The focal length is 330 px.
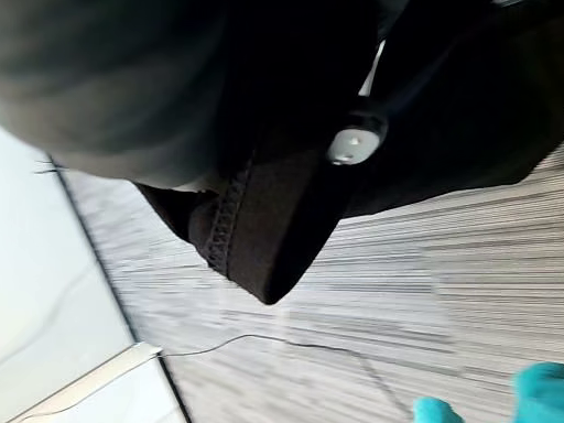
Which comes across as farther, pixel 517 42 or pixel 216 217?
pixel 517 42

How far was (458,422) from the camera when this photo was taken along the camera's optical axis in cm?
19.0

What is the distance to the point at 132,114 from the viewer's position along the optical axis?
2.59 inches

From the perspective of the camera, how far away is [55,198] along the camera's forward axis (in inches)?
67.80

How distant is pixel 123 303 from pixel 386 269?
5.217 ft

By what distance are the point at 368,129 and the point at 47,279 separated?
204.2 centimetres

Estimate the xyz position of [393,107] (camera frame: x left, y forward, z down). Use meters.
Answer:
(-0.038, 0.118, -0.035)

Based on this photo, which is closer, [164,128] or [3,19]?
[3,19]

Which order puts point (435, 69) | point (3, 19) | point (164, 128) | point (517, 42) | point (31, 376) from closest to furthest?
point (3, 19)
point (164, 128)
point (435, 69)
point (517, 42)
point (31, 376)

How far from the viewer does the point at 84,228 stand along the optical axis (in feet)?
5.937

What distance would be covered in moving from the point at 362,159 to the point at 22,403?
2168 mm

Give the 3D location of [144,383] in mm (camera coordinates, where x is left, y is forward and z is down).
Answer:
(698, 1620, 880)

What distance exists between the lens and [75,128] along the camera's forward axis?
66 millimetres

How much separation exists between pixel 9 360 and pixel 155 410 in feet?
2.513

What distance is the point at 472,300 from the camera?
660 mm

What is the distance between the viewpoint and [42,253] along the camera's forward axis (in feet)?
5.389

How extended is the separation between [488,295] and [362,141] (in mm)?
680

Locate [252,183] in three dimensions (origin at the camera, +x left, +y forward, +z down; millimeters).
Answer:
(8, 87, -7)

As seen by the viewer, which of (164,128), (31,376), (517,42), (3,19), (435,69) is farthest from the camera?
(31,376)

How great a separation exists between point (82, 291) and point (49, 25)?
204.8cm

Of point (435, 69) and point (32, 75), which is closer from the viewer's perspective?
point (32, 75)

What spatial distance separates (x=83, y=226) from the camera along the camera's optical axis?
1800 millimetres

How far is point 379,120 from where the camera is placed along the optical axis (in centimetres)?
7.8
